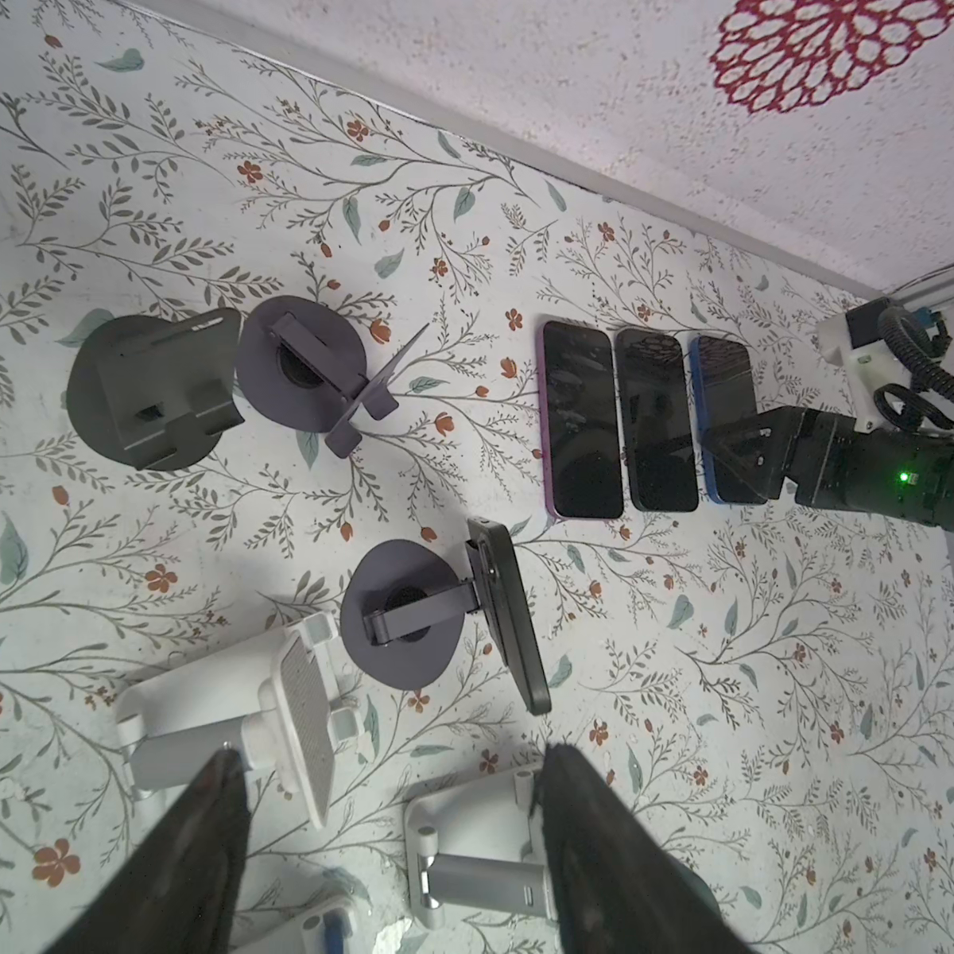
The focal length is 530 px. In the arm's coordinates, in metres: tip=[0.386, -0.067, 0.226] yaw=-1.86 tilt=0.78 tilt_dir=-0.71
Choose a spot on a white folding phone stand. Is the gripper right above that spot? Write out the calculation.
White folding phone stand: at (269, 693)
Going straight down, the gripper lands at: (273, 686)
Offset right in the image ≈ 0.000 m
Offset up in the image ≈ -0.004 m
Image right, in the arm's axes = (cos(yaw), sin(yaw)) = (cos(-1.86), sin(-1.86)) = (-0.285, -0.958)
Image up, in the arm's axes = (-sin(yaw), cos(yaw)) = (0.958, -0.285)
Move = offset right · image right + offset up · image up = 0.000 · (-0.285, -0.958) + (-0.004) · (0.958, -0.285) = (-0.004, 0.001) m
New position = tip + move = (0.386, -0.067) + (-0.004, 0.001) = (0.382, -0.066) m
Distance to move = √((-0.004)² + 0.001²) = 0.004 m
Lined up (within 0.02 m)? 0.004 < 0.02, so yes
